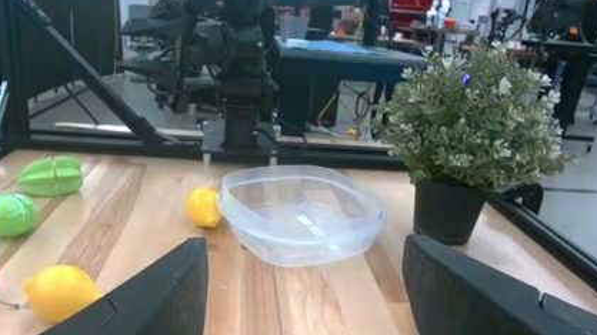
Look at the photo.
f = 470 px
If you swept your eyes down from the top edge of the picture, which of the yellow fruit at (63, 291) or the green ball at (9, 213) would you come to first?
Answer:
The green ball.
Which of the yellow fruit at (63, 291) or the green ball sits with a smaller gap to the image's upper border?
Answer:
The green ball.
